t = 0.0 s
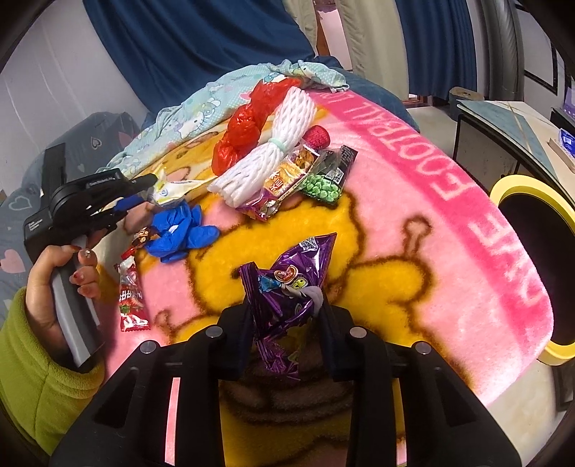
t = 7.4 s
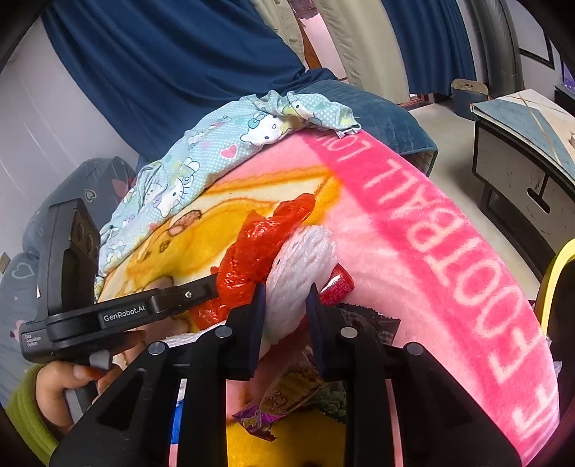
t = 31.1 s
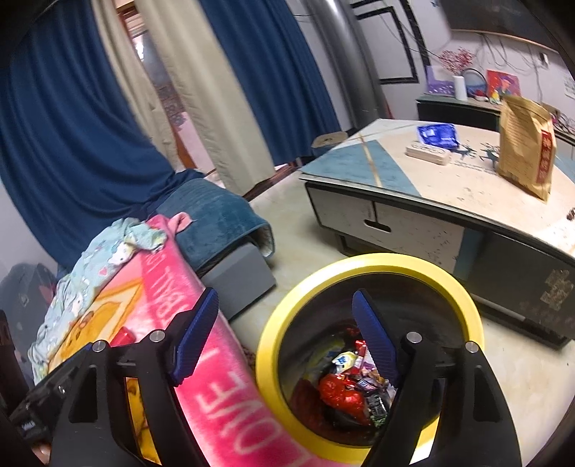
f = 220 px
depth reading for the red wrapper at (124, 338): 9.6 inches
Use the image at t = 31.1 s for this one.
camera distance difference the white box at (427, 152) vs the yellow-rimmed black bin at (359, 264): 10.4 inches
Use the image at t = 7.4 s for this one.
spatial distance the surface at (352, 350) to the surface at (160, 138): 52.4 inches
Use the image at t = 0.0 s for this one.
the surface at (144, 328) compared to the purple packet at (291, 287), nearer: The purple packet at (291, 287)
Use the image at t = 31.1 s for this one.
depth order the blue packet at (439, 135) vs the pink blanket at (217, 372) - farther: The blue packet
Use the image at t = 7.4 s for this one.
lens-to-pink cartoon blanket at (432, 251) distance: 5.7 inches
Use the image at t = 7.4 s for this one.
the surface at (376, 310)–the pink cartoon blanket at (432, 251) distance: 2.5 inches
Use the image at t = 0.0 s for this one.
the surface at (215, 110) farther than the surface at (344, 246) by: 10.6 inches
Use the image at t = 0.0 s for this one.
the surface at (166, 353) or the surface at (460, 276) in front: The surface at (166, 353)
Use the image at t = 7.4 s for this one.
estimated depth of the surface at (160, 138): 39.9 inches
